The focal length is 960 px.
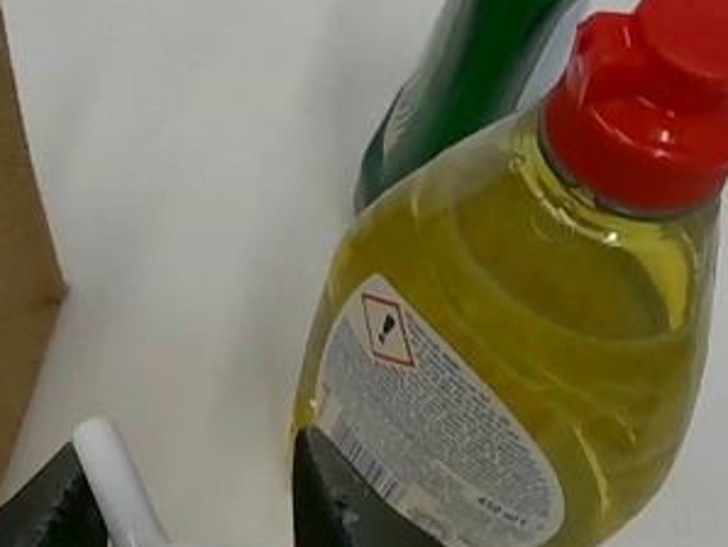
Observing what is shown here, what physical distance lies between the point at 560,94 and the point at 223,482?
192 mm

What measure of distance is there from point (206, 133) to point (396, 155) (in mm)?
97

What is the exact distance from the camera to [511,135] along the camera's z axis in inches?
6.77

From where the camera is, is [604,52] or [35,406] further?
[35,406]

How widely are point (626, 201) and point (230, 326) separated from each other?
202 mm

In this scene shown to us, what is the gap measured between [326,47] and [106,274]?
0.15 metres

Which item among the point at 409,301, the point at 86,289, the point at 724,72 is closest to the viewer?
the point at 724,72

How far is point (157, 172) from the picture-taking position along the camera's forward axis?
14.48 inches

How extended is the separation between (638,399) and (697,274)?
0.03m

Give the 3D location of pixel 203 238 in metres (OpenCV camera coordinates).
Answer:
(-0.060, -0.013, 0.355)

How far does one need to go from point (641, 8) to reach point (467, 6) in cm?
13.8

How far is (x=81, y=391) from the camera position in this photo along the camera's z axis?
313 millimetres

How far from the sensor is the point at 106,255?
13.54 inches

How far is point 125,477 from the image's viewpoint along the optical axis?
0.12 m

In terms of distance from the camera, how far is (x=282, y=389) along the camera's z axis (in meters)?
0.33

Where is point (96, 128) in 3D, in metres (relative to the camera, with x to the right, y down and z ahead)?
(-0.107, -0.058, 0.375)

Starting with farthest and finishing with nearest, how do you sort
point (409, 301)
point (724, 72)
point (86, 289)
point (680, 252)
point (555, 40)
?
point (86, 289) → point (555, 40) → point (409, 301) → point (680, 252) → point (724, 72)

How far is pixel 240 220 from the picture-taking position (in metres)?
0.36

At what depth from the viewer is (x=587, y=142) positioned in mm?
154

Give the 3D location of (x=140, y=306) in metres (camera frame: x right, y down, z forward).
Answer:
(-0.080, 0.012, 0.335)

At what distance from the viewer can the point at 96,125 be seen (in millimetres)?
375

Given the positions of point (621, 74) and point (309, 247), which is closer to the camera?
point (621, 74)

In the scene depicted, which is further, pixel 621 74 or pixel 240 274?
pixel 240 274
